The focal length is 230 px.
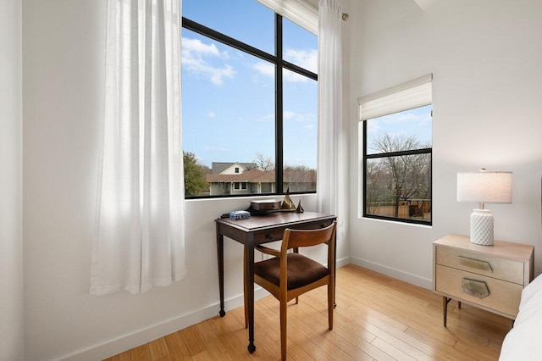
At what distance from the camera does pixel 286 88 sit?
2.55m

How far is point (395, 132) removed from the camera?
2.68 m

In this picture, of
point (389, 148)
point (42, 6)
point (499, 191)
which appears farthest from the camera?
point (389, 148)

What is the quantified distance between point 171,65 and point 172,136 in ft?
1.58

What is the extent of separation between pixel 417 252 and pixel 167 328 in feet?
7.96

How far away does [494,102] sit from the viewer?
189 centimetres

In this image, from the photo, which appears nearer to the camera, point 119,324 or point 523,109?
point 119,324

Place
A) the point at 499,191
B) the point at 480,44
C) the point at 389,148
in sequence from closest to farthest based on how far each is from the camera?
the point at 499,191 → the point at 480,44 → the point at 389,148

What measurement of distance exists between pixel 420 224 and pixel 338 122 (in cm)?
142

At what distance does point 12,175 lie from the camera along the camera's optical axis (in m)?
1.09

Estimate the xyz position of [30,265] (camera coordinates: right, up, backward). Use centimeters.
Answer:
(-130, -46, -123)

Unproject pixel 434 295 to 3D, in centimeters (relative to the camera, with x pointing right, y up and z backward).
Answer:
(157, -110, -219)

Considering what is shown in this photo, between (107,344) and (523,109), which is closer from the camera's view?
(107,344)

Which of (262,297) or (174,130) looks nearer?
(174,130)

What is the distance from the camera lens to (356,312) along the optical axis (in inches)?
76.4

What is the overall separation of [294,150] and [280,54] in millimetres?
1039

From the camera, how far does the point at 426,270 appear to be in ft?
7.60

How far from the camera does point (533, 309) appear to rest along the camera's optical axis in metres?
0.95

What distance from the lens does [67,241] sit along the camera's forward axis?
1323mm

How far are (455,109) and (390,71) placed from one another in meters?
0.82

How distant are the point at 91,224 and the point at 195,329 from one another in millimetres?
1061

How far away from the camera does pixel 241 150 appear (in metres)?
2.23

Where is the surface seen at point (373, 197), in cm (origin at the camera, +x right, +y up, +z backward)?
(130, -22, -290)
